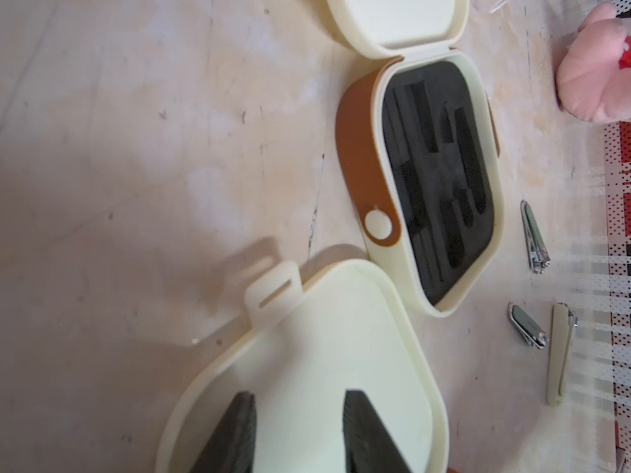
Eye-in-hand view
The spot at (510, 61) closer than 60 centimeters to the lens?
yep
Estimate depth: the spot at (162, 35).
~8.4 centimeters
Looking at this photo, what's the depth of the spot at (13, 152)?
~6.4 centimeters
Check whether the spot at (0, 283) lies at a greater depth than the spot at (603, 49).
nope
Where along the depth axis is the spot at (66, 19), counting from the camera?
~7.0 centimeters
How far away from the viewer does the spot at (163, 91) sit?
~8.4 centimeters
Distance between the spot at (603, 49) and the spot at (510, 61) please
~11.9 centimeters
